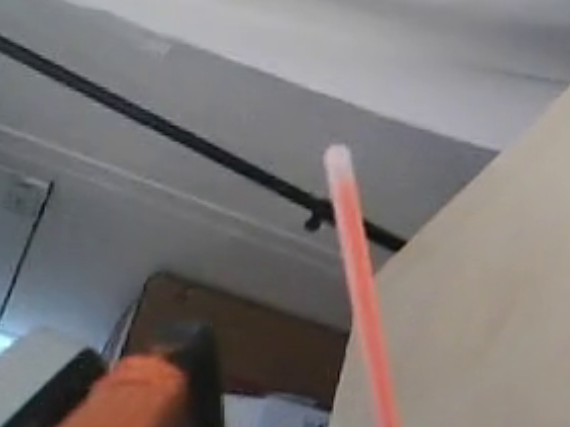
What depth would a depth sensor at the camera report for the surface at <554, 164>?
0.79 metres

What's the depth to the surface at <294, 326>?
2.58 metres

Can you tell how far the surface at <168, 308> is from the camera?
2.49 metres

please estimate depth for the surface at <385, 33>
0.98 metres

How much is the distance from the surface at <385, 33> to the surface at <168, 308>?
1.61 metres

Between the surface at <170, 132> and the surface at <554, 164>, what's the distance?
0.61 metres

